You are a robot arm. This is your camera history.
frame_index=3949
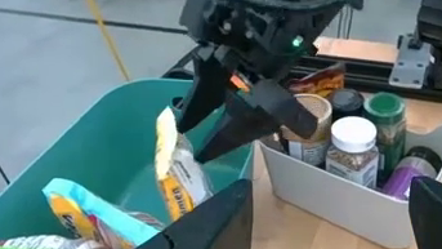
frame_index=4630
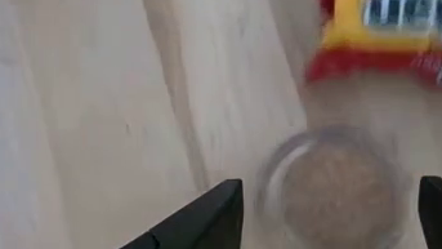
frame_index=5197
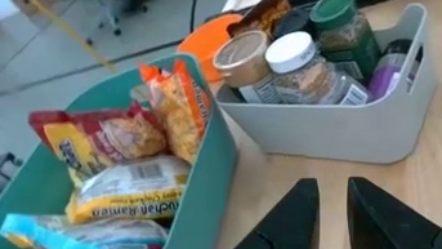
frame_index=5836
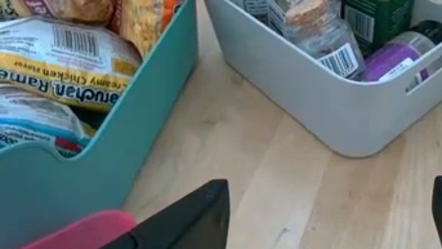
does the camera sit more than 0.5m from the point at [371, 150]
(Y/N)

N.

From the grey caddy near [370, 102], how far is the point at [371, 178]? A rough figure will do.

About 0.06m.

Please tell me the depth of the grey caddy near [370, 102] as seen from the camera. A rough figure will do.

About 0.23m.

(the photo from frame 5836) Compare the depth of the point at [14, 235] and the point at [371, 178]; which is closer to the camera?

The point at [14, 235].

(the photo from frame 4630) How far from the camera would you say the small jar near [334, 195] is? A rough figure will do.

About 0.15m.

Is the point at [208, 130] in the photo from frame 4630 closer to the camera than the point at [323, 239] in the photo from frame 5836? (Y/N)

Y.

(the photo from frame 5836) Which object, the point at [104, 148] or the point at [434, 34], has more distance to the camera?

The point at [434, 34].

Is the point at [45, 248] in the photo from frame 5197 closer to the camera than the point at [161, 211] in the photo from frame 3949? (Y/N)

Y.

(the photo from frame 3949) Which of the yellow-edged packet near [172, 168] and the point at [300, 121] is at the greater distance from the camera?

The yellow-edged packet near [172, 168].

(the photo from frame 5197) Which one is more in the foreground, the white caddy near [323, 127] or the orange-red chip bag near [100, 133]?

The white caddy.

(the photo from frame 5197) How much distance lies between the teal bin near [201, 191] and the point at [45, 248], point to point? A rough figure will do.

About 0.12m.

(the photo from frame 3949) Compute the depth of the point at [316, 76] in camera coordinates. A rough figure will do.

About 0.48m.

